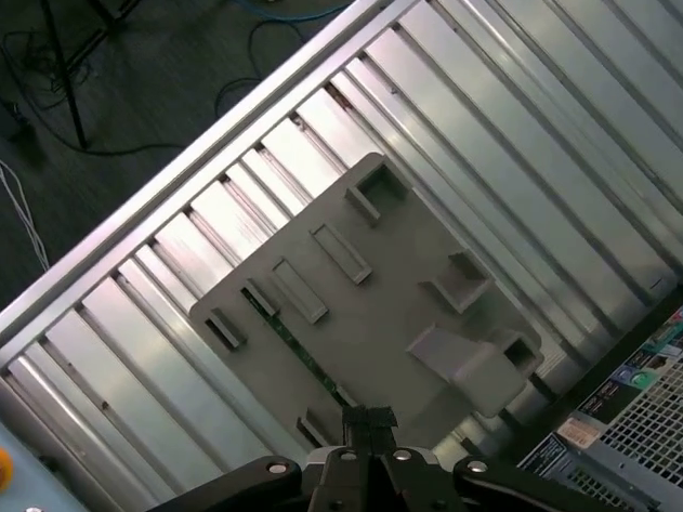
| closest to lens, pixel [120, 380] or pixel [51, 237] | pixel [120, 380] |
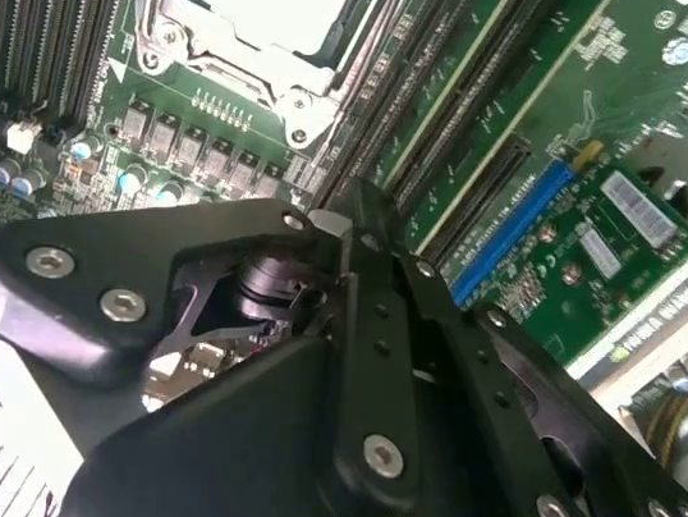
| closest to lens, pixel [411, 24] or pixel [354, 434] | pixel [354, 434] |
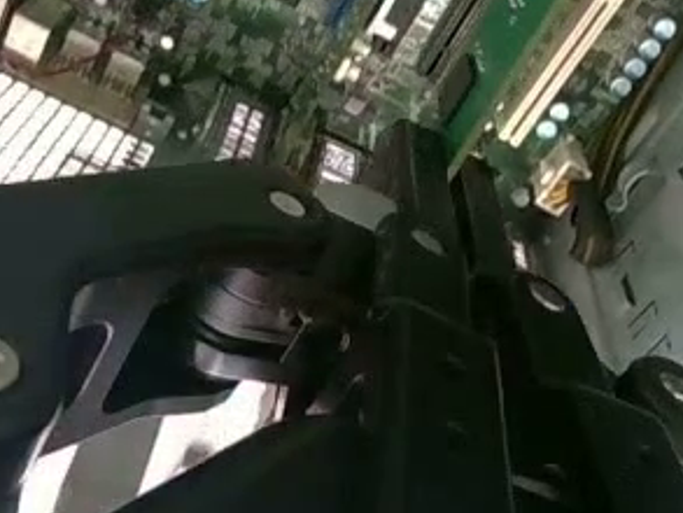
| closest to lens, pixel [562, 488] or pixel [178, 136] | pixel [562, 488] |
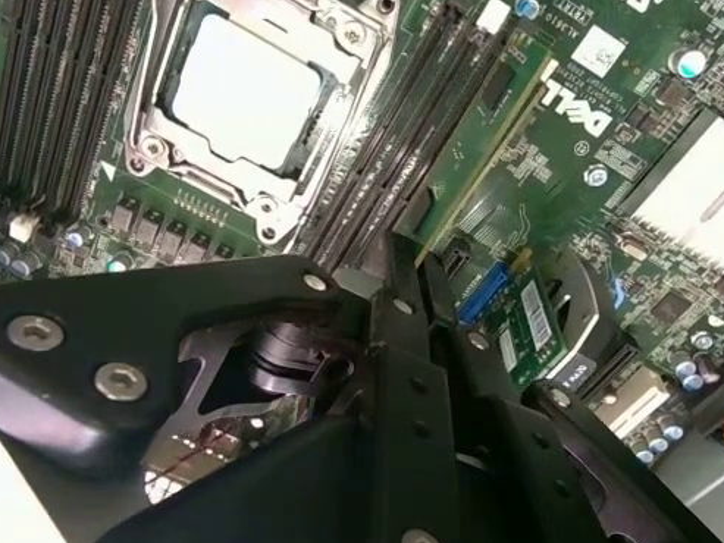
| closest to lens, pixel [74, 464] or pixel [175, 182] | pixel [74, 464] |
